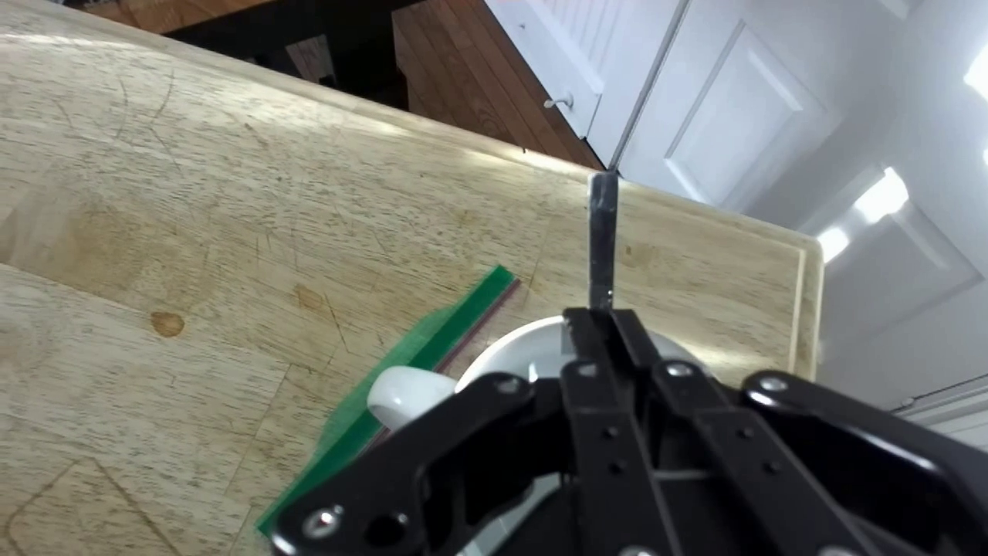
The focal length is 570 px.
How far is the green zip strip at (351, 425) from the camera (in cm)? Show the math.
Actual size ≈ 16.5 cm
Opposite edges: (257, 526), (500, 266)
Size in the image = sqrt((500 - 257)^2 + (526 - 266)^2) = 356 px
Distance from the camera = focal length * actual size / size in the image = 570 * 16.5 / 356 = 26.4 cm
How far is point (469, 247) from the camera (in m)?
0.309
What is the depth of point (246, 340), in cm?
27.8
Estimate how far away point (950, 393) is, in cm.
87.9
